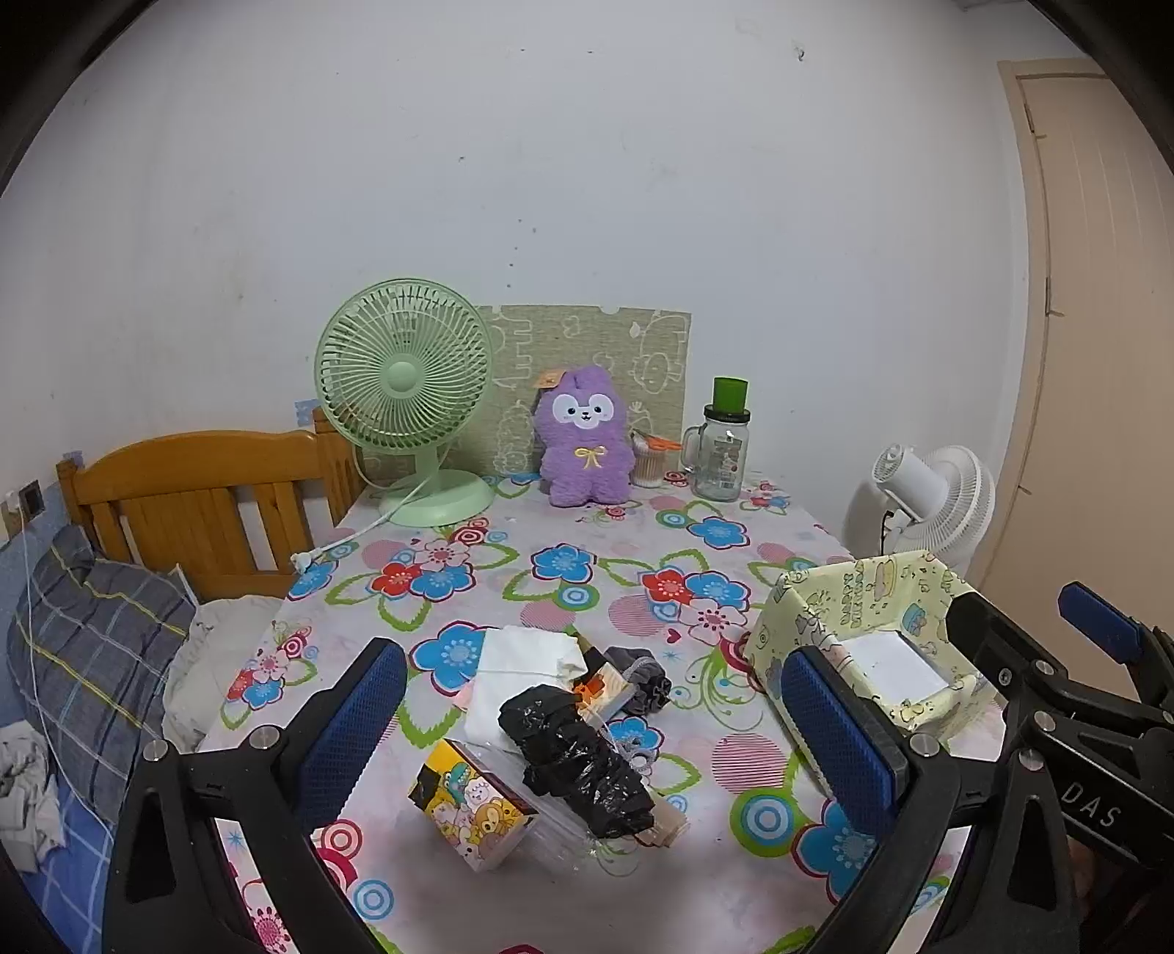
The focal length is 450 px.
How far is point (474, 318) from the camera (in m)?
0.471
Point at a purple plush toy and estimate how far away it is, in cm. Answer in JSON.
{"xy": [580, 419], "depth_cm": 64.0}
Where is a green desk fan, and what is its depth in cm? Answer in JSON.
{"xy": [401, 362], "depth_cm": 44.3}
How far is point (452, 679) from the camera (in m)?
0.341
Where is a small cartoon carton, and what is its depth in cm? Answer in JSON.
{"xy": [478, 816], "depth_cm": 20.3}
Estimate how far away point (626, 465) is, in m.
0.658
